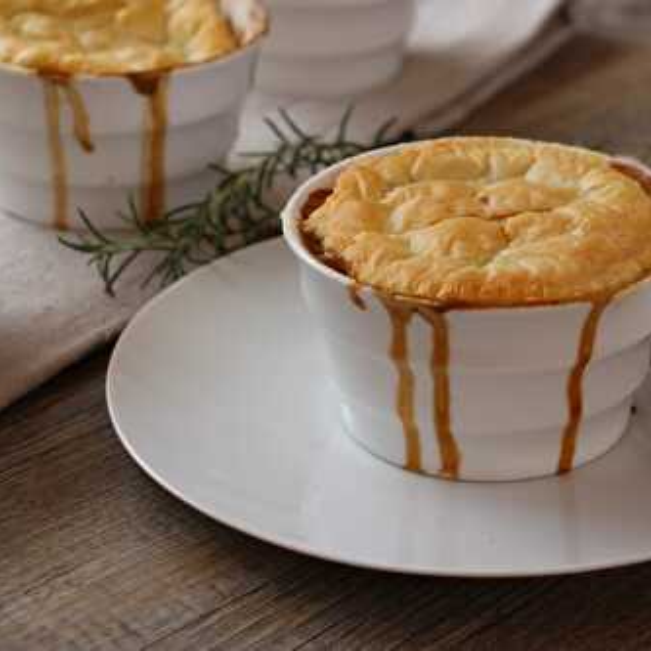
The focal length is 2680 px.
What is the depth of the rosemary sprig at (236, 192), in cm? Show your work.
Endpoints: (95, 270), (391, 118)
True size ≈ 9.7 cm
Size in pixels = √((391 − 95)² + (270 − 118)²) = 333 px
Distance = focal length × true size ÷ size in pixels = 2680 × 9.7 ÷ 333 = 78.1 cm
